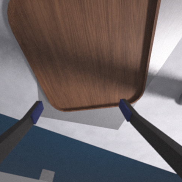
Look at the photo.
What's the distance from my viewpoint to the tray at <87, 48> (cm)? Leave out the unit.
22.0
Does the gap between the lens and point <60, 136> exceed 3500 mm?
No.
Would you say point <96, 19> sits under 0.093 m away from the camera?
No.
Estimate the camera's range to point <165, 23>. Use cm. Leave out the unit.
20.2
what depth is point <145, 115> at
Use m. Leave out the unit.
0.353
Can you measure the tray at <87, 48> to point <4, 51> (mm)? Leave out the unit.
207
